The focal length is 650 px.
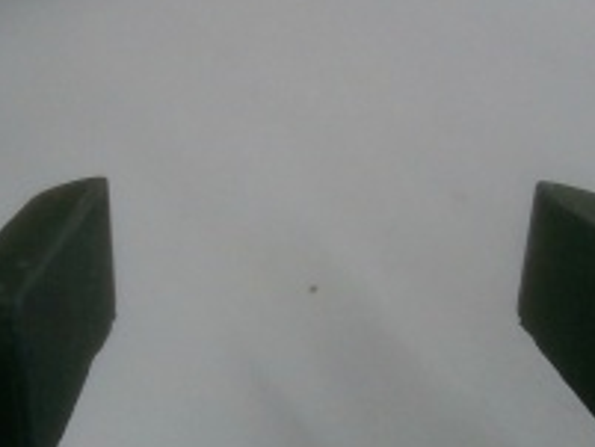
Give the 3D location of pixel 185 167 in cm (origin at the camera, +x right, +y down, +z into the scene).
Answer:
(-4.3, -2.2, 24.3)

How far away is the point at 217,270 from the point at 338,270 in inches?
1.59

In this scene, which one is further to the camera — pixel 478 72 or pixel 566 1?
pixel 566 1

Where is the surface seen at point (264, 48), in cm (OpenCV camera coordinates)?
(-1.4, -7.7, 27.8)

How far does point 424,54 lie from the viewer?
0.889ft

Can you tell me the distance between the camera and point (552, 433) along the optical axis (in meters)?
0.18

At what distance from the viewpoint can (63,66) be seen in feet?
0.91

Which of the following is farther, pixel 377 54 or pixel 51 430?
pixel 377 54

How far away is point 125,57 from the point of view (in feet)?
0.92

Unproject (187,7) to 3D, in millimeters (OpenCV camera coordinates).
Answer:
(-52, -103, 298)

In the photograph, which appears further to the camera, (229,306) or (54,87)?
(54,87)

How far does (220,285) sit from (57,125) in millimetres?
105

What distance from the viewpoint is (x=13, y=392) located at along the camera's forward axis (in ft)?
0.22

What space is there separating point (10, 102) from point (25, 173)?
44 mm

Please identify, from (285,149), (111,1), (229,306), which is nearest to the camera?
(229,306)

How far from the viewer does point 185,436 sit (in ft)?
0.61

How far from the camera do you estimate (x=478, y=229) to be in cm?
22.1

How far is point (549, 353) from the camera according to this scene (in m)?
0.10

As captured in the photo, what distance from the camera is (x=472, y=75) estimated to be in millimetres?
262

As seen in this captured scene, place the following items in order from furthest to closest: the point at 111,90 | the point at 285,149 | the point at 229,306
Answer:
the point at 111,90 > the point at 285,149 > the point at 229,306

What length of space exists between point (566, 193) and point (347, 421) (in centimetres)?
11.2

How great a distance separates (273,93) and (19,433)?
20.8 centimetres

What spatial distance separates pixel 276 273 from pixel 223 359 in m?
0.03
